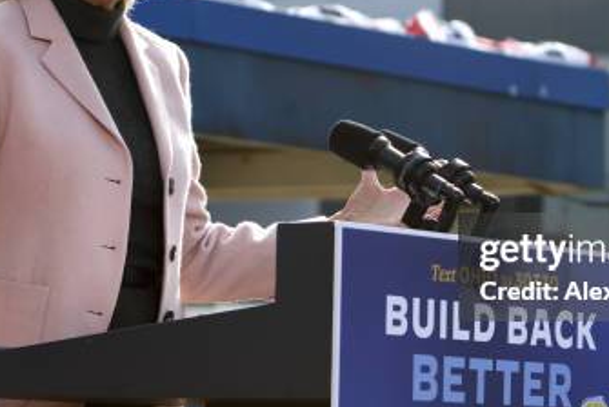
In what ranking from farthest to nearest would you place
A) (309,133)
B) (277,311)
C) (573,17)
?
(573,17) > (309,133) > (277,311)

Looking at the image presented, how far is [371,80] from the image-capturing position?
42.7 ft

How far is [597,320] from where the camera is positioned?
146 inches

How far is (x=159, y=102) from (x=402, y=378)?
2.65 feet

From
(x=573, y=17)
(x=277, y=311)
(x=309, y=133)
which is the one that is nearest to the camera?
(x=277, y=311)

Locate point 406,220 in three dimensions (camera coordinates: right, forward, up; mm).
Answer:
(147, 3876, -25)

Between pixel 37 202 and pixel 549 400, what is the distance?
79 cm

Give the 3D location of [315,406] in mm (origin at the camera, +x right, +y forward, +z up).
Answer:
(15, 3631, -274)

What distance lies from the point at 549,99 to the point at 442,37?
0.80 m

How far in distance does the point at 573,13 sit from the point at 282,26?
103ft

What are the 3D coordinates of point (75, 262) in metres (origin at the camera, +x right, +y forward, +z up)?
(-0.32, 3.79, -0.08)

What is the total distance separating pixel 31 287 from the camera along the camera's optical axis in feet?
12.5

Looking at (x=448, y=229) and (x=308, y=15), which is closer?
(x=448, y=229)

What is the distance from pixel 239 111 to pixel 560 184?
271 centimetres

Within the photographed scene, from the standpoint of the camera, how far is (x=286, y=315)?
3390 mm

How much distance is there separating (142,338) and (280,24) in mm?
9103

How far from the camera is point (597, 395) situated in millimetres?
3708

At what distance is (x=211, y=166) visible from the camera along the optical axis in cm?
1407

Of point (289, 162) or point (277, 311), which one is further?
point (289, 162)

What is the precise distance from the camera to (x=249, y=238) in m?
4.22

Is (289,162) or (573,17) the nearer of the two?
(289,162)

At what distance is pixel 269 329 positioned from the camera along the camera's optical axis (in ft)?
11.1

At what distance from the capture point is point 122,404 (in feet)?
12.4
